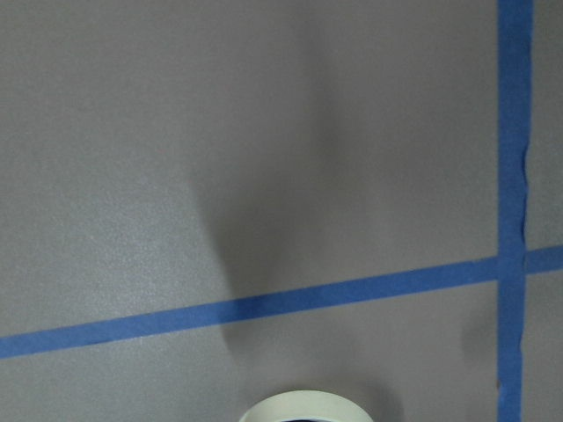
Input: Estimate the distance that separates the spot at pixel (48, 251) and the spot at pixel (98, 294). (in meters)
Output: 0.025 meters
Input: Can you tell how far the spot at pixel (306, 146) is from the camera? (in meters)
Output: 0.142 meters
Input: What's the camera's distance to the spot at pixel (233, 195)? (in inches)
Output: 5.9 inches
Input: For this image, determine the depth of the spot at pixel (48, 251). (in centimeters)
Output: 16.0 centimeters
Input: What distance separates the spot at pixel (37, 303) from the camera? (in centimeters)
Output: 16.9 centimeters
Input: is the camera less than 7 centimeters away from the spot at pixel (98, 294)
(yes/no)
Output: No
